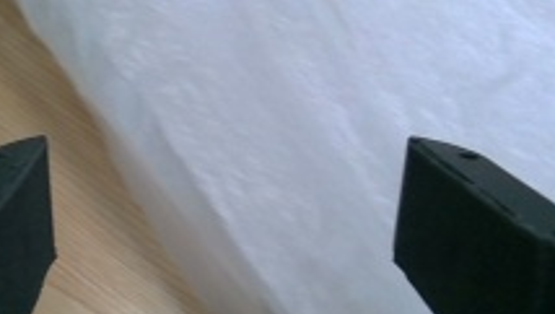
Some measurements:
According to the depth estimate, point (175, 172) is 17.7 cm from the camera.
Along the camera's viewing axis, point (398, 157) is 19.4 cm out.
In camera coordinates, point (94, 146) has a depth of 17.9 cm.
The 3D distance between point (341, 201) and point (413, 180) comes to 7.8 cm.
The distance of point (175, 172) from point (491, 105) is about 11.6 cm.
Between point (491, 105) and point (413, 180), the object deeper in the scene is point (491, 105).
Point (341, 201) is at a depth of 17.9 cm.
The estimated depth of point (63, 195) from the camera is 16.5 cm.
